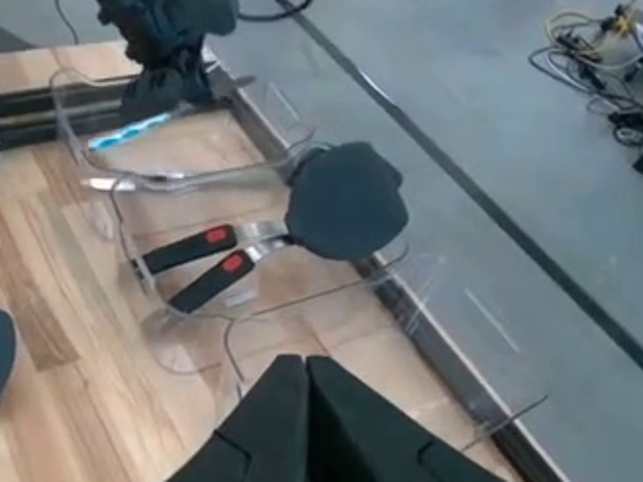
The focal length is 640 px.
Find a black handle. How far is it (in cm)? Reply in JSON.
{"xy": [234, 267], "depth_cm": 60.9}
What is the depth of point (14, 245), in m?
0.64
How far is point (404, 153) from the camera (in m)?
2.42
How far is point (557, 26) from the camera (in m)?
3.46
